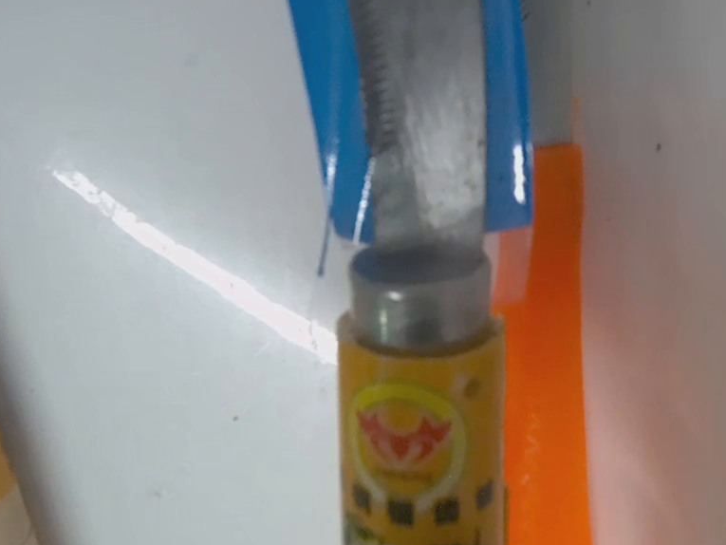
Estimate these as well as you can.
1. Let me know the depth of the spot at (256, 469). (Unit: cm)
Approximately 14.9 cm.
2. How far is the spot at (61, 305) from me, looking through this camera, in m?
Approximately 0.137 m.
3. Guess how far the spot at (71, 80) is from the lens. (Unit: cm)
Approximately 12.0 cm.
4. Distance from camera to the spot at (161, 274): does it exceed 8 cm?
Yes.
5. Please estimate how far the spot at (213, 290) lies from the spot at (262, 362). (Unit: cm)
Approximately 1.8 cm.
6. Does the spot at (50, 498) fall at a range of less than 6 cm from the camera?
No.
